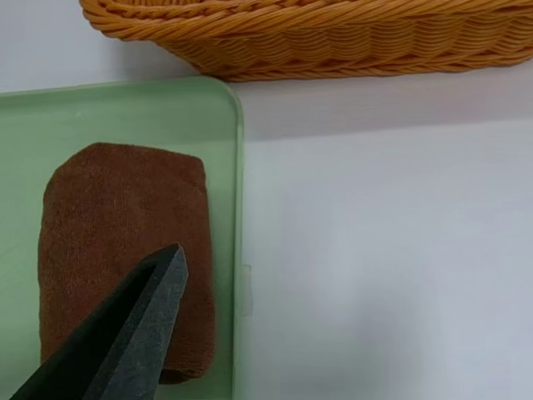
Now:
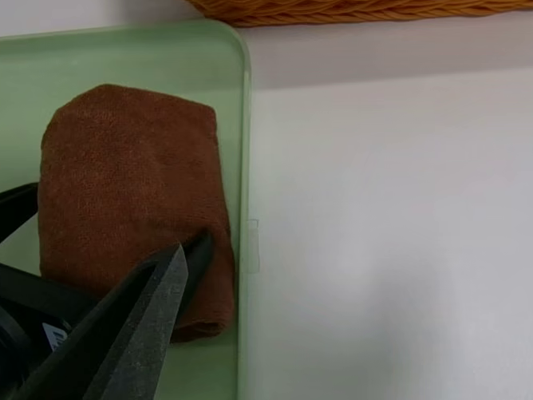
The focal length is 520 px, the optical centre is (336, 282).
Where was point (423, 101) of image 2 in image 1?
[406, 152]
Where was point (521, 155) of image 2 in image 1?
[498, 202]
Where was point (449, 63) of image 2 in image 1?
[430, 116]
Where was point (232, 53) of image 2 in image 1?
[226, 107]
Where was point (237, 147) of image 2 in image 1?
[231, 196]
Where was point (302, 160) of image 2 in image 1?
[293, 208]
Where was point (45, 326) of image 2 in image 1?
hidden
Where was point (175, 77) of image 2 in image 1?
[173, 130]
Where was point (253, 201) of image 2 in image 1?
[246, 247]
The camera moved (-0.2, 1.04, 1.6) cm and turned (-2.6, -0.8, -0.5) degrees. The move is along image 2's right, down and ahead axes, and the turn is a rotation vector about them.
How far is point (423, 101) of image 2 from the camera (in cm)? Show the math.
Same point in image 1: (406, 152)
Lens distortion: small
Corrected for the turn = (406, 152) rotated by (2.6, 0.8, 0.5) degrees = (416, 127)
Shift in y = 127 - 101 = 26 px
Pixels from centre = 127 - 282 = -155 px
Depth = (focal length * move down - pixels from centre * move ahead) / shift = (520 * 1.04 - (-155) * 1.6) / 26 = (540.8 - (-248)) / 26 = 788.8 / 26 = 30.3 cm
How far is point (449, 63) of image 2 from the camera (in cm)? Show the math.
Same point in image 1: (430, 116)
Lens distortion: small
Corrected for the turn = (430, 116) rotated by (2.6, 0.8, 0.5) degrees = (441, 90)
Shift in y = 90 - 63 = 27 px
Pixels from centre = 90 - 282 = -192 px
Depth = (focal length * move down - pixels from centre * move ahead) / shift = (520 * 1.04 - (-192) * 1.6) / 27 = (540.8 - (-307.2)) / 27 = 848 / 27 = 31.4 cm
